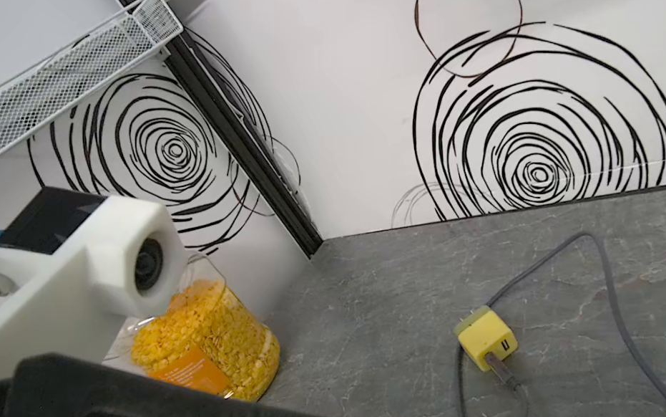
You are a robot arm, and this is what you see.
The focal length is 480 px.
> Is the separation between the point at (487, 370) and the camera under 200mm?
no
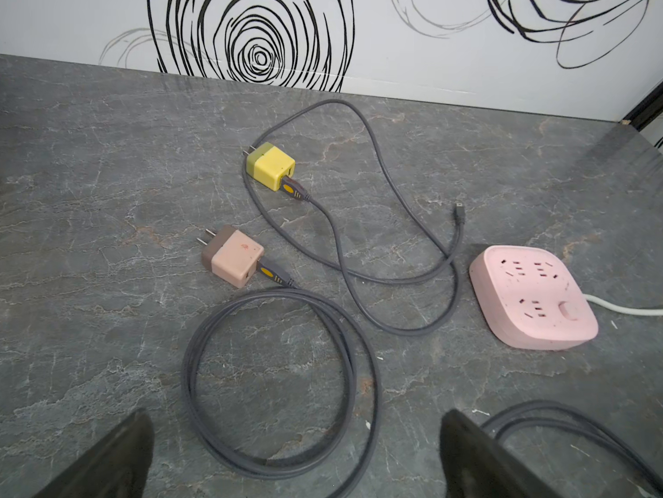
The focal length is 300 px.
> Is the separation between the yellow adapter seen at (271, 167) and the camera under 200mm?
no
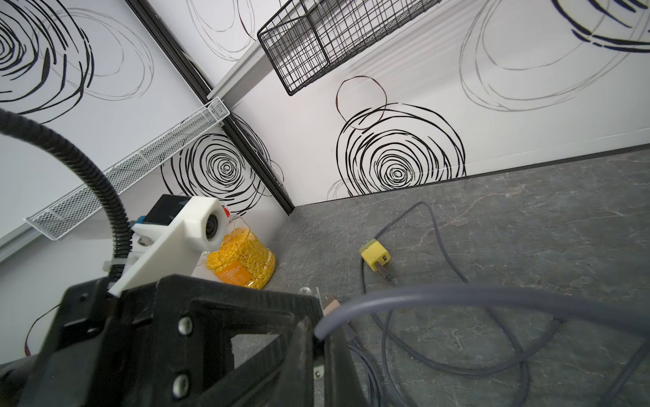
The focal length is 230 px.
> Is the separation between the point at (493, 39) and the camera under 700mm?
yes
